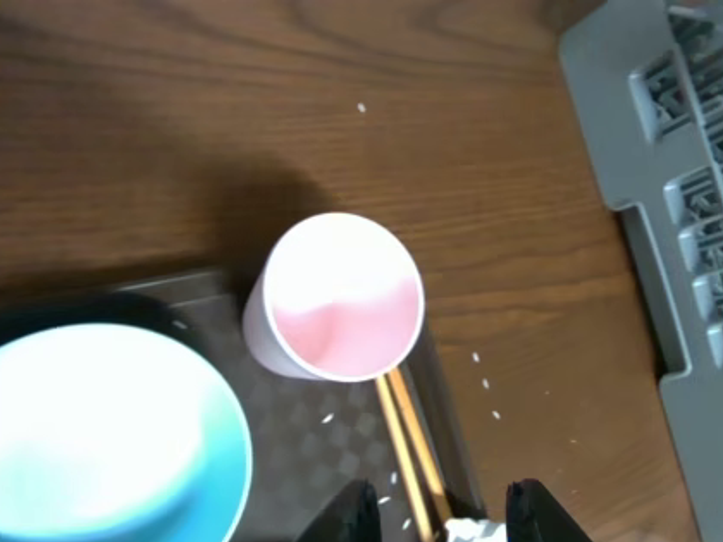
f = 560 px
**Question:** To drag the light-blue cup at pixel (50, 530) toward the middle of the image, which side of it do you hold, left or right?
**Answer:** right

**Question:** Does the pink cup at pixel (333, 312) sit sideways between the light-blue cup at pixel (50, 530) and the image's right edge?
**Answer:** yes

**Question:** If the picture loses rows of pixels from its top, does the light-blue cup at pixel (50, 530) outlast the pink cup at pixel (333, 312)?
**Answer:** yes

